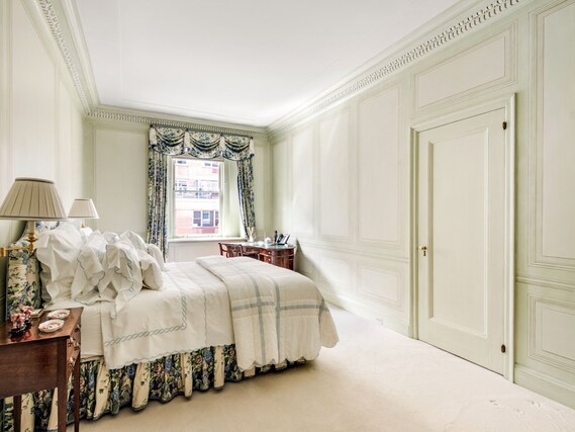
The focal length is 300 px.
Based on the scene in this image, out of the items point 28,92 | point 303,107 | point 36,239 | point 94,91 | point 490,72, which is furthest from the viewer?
point 303,107

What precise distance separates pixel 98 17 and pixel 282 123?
340 centimetres

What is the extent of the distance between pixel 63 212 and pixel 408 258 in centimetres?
304

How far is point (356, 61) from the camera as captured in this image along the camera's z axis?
11.5 ft

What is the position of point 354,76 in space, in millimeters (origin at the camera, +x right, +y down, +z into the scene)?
(824, -1739, 3826)

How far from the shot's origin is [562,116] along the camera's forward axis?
2.18 meters

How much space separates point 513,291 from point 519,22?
2.06 m

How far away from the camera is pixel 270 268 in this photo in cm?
297

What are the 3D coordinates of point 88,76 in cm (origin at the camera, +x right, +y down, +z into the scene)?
(-245, -172, 364)

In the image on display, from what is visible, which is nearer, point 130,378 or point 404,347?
point 130,378

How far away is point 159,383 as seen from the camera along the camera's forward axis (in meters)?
2.06

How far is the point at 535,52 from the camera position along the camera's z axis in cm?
231

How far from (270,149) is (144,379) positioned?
4.93 meters

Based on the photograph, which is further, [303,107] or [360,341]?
[303,107]

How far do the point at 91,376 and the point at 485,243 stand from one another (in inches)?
123

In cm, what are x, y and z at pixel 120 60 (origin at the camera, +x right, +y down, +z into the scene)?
(-190, -177, 338)

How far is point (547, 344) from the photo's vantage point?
225cm

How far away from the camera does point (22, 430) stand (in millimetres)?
1609

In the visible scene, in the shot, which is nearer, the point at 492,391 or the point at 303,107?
the point at 492,391

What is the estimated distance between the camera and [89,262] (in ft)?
6.55

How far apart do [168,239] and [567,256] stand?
16.7ft

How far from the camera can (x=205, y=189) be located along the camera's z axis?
18.9 ft

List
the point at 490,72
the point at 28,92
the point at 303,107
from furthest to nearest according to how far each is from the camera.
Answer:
the point at 303,107 > the point at 490,72 > the point at 28,92
